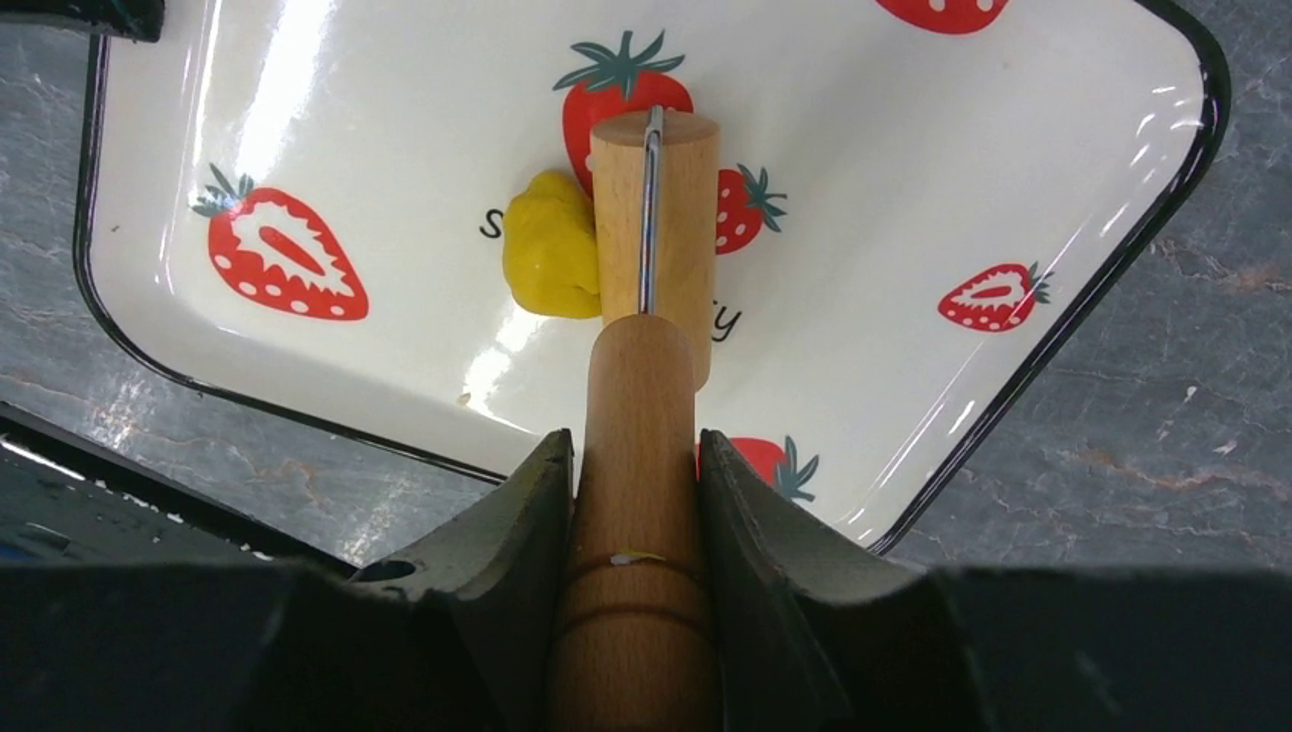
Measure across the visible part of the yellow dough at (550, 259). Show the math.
Physical span ≈ 5.1 cm
Edge pixels: (546, 173), (553, 314)
Span in pixels = √((553 − 546)² + (314 − 173)²) = 141 px
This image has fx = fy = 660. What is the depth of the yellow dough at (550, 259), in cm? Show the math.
Distance = focal length × physical span / span in pixels = 660 × 5.1 / 141 = 23.9 cm
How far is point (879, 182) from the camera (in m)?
0.247
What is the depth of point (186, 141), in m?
0.222
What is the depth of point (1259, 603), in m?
0.033
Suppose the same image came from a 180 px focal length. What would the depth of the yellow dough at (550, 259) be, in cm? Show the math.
Distance = focal length × physical span / span in pixels = 180 × 5.1 / 141 = 6.5 cm
